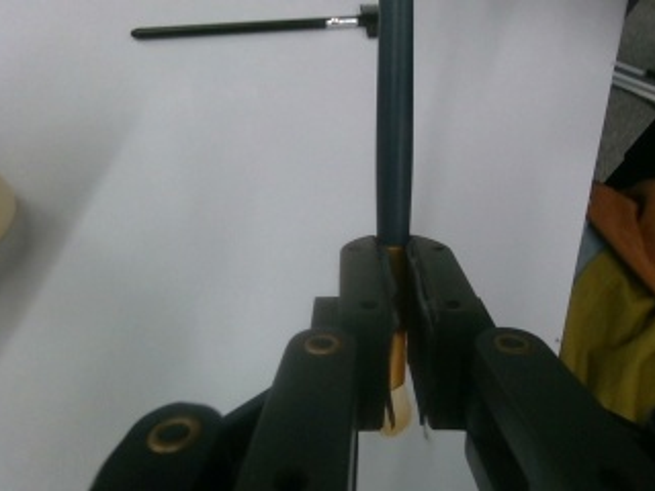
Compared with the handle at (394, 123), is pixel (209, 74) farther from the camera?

Yes.

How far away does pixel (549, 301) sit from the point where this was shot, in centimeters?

Depth: 23.0 centimeters.

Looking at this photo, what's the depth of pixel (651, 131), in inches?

The camera is 16.3 inches from pixel (651, 131).

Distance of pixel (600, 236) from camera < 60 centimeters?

Yes.

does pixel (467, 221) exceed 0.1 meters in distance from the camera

Yes.

